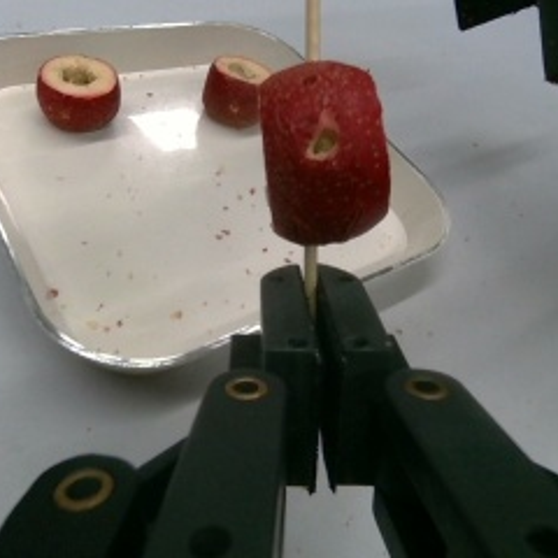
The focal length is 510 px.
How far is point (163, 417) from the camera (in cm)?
13.4
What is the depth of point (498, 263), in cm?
20.7
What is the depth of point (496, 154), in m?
0.26
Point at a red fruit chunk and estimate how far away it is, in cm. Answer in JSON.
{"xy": [326, 159], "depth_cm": 7.3}
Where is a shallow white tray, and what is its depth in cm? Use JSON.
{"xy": [129, 203], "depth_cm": 17.3}
